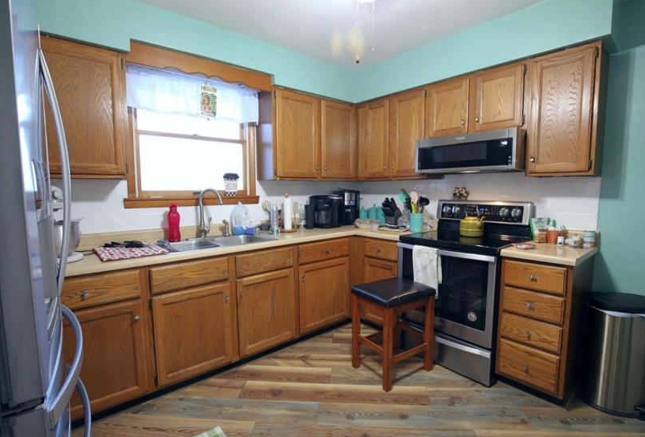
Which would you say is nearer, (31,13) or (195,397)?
(31,13)

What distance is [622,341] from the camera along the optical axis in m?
1.77

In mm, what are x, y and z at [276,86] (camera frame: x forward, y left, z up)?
(2798, 404, 1155)

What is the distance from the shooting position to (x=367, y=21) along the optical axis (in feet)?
7.63

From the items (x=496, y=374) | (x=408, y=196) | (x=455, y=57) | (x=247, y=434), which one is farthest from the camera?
(x=408, y=196)

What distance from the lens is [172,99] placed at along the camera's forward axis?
2416 millimetres

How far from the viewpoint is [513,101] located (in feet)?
7.36

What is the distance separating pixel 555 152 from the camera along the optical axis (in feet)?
6.83

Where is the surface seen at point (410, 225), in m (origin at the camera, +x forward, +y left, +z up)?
(2.77, -0.77, -0.06)

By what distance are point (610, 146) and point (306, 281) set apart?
2.32m

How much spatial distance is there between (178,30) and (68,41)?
26.4 inches

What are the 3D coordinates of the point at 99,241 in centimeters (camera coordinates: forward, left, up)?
(213, 149, -16)

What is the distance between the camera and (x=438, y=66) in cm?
264

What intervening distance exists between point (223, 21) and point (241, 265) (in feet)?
5.82

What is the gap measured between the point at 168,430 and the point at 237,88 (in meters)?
2.48

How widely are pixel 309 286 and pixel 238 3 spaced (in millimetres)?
2087

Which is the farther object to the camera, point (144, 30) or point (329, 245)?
point (329, 245)

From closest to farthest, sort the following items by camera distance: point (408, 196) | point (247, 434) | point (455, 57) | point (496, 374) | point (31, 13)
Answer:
point (31, 13) → point (247, 434) → point (496, 374) → point (455, 57) → point (408, 196)

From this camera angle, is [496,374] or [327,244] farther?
[327,244]

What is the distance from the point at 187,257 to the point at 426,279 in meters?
1.64

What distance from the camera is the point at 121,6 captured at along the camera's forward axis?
6.55 ft

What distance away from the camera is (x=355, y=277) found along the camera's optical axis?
292 centimetres

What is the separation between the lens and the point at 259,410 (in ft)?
6.04
